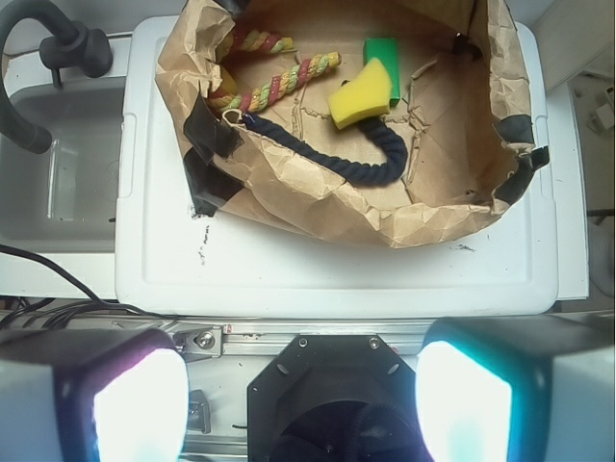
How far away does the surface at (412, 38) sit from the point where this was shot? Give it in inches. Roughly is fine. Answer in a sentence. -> Measured from the camera, the surface at (412, 38) is 12 inches away.
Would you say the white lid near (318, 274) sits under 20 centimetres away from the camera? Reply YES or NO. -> NO.
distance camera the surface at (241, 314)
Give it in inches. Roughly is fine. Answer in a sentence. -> The distance between the lens and the surface at (241, 314) is 11 inches.
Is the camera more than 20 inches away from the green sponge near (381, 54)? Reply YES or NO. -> NO.
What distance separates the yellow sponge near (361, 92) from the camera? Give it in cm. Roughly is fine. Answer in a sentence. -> The yellow sponge near (361, 92) lies at roughly 27 centimetres from the camera.
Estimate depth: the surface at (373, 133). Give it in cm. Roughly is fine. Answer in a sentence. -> The distance between the lens and the surface at (373, 133) is 29 centimetres.
